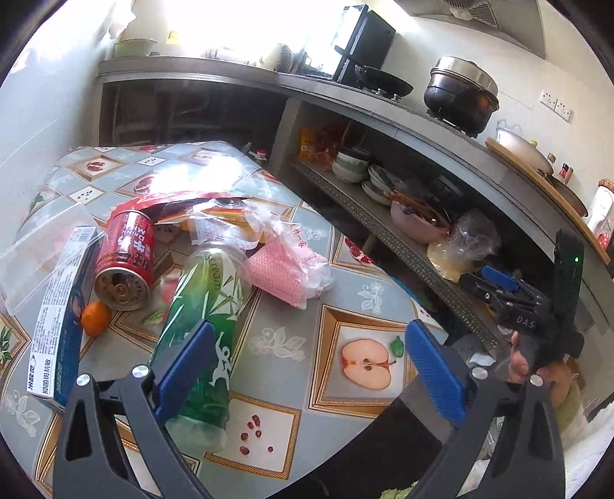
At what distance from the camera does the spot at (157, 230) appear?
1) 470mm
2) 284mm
2) 284mm
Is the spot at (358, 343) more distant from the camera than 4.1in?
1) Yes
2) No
1) Yes
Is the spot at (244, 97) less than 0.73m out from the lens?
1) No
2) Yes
1) No
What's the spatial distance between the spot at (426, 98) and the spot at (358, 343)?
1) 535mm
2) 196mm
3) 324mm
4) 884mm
4) 884mm
